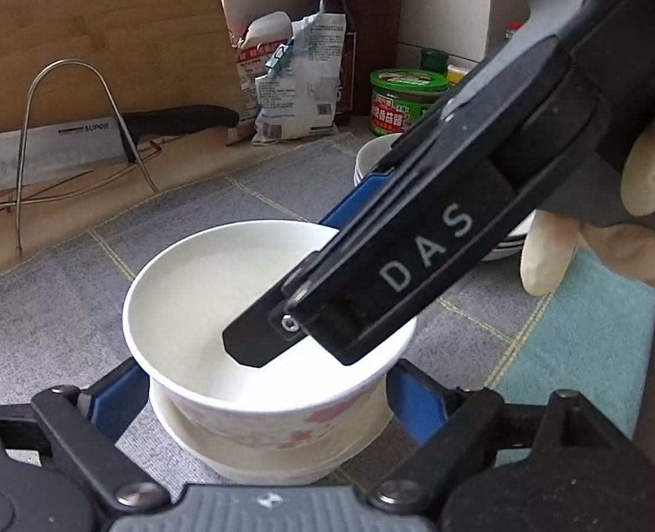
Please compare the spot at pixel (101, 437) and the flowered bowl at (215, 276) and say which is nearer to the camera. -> the spot at pixel (101, 437)
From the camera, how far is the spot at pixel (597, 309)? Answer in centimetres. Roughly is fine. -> 31 cm
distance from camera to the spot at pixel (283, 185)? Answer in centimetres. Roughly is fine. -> 43 cm
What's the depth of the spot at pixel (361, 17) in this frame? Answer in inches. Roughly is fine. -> 21 in
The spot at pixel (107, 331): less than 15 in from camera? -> yes
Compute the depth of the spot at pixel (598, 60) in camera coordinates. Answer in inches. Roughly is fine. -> 3 in
